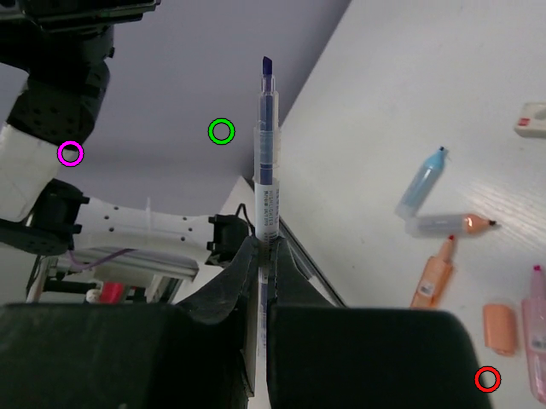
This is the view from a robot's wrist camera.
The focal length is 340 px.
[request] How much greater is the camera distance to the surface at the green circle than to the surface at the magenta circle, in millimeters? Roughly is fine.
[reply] 471 mm
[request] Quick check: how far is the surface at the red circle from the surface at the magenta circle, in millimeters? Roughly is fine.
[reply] 452 mm
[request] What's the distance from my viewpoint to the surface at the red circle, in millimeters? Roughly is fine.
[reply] 315 mm
